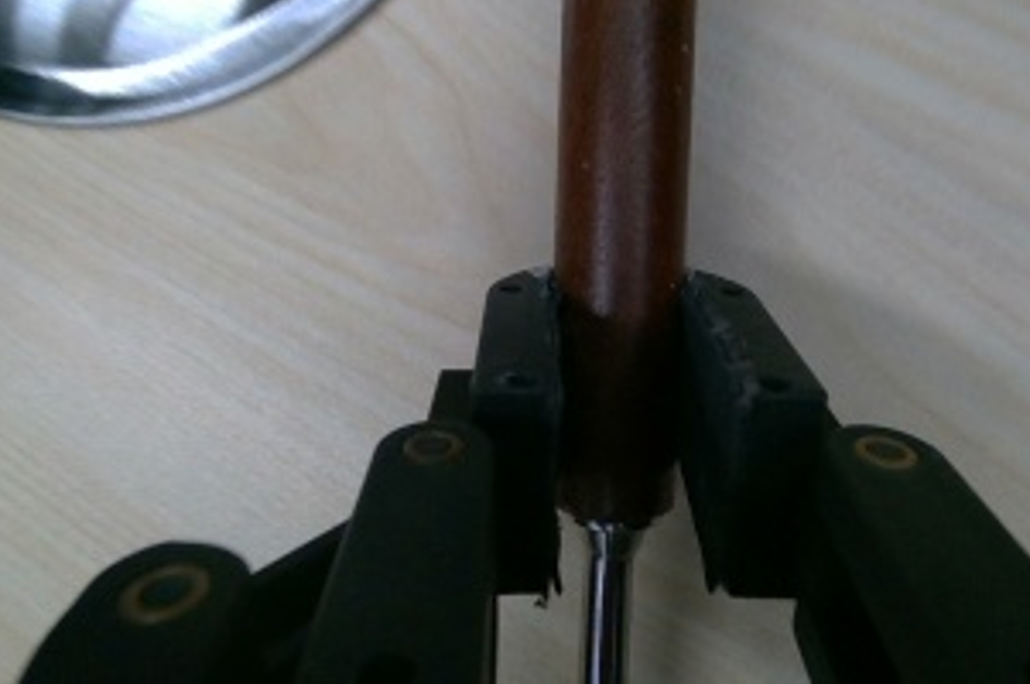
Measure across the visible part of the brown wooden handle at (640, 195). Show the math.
Physical size: about 1.5 cm
Edges: (559, 192), (685, 197)
Apparent size = sqrt((685 - 559)^2 + (197 - 192)^2) = 126 px
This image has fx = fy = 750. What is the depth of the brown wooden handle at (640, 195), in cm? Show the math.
Depth = focal length * physical size / apparent size = 750 * 1.5 / 126 = 8.9 cm
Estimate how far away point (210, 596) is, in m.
0.054
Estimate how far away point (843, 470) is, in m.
0.065
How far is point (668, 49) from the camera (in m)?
0.085
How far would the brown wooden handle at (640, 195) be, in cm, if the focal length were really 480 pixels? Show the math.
Depth = focal length * physical size / apparent size = 480 * 1.5 / 126 = 5.7 cm
